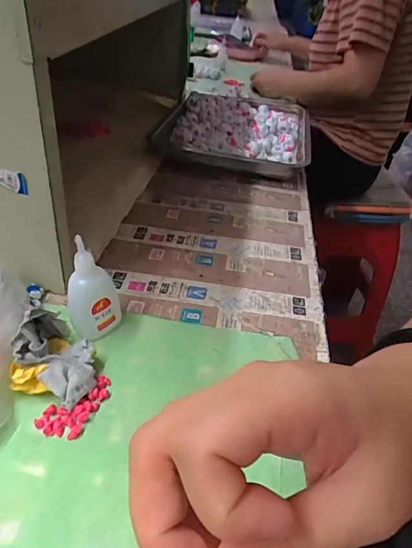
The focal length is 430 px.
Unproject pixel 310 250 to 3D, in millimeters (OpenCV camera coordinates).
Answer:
(124, -28, 506)

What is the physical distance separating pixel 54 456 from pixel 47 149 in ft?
0.749

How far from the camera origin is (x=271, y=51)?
0.938 metres

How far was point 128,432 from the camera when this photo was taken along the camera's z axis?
1.016 ft

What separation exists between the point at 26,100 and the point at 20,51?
34mm

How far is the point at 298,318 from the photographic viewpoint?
419 millimetres

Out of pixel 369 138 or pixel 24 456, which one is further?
pixel 369 138

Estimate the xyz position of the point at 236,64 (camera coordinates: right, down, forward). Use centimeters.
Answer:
(6.9, -48.4, 99.0)

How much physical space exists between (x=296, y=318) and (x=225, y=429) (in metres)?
0.310

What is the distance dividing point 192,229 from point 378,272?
677mm

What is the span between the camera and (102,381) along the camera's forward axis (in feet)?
1.111

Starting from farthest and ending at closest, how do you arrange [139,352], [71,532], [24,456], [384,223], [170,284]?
[384,223] > [170,284] > [139,352] > [24,456] > [71,532]

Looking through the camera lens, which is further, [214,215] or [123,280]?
[214,215]

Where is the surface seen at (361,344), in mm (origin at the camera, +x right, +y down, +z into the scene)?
(402, 183, 1109)

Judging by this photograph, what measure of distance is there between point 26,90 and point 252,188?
35.7cm

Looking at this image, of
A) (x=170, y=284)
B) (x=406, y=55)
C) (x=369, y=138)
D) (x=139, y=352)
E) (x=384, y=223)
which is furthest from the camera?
(x=384, y=223)

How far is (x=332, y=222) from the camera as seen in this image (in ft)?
3.097

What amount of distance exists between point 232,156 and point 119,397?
1.304 ft

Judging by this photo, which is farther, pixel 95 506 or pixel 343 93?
pixel 343 93

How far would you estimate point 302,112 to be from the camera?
0.754 m

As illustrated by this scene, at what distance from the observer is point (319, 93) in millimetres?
775

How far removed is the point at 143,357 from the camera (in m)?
0.367

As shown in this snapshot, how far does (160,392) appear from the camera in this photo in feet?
1.112
